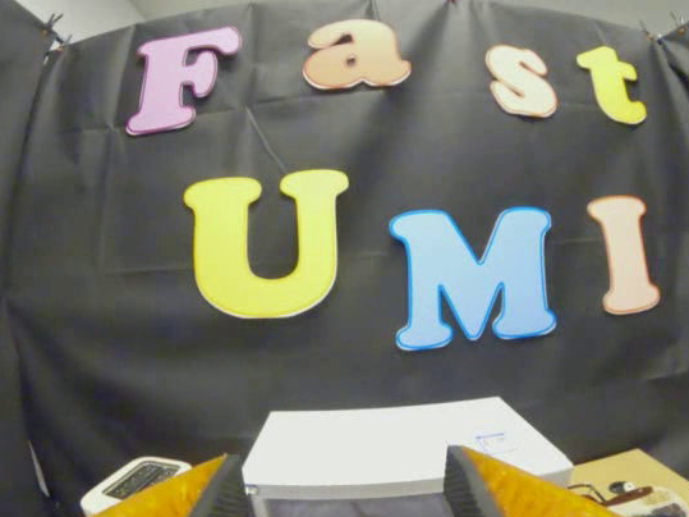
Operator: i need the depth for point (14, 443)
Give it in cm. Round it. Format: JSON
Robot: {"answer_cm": 64}
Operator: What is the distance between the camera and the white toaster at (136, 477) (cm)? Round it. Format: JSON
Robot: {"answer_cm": 53}
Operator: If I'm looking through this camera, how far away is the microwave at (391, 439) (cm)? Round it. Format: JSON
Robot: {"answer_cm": 54}
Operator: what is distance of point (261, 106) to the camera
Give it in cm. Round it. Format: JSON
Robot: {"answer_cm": 88}
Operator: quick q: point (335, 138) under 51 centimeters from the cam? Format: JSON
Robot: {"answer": false}
